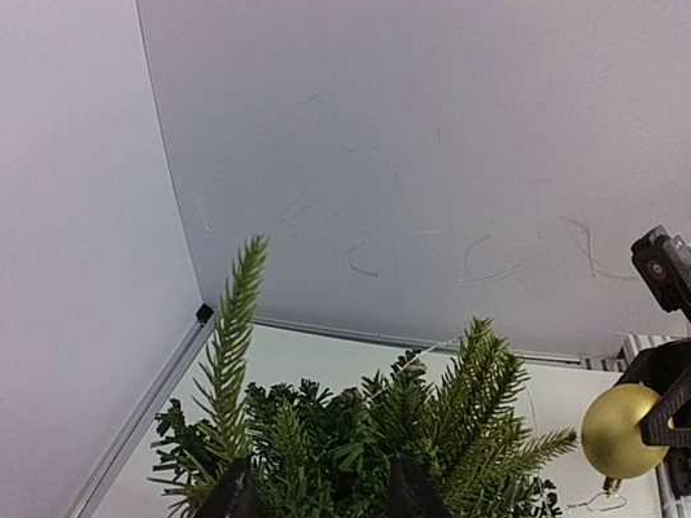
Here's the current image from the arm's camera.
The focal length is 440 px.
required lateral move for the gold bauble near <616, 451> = Right.
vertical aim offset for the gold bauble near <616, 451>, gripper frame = Down by 9.0 centimetres.
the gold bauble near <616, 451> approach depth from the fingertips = 6.0 centimetres.
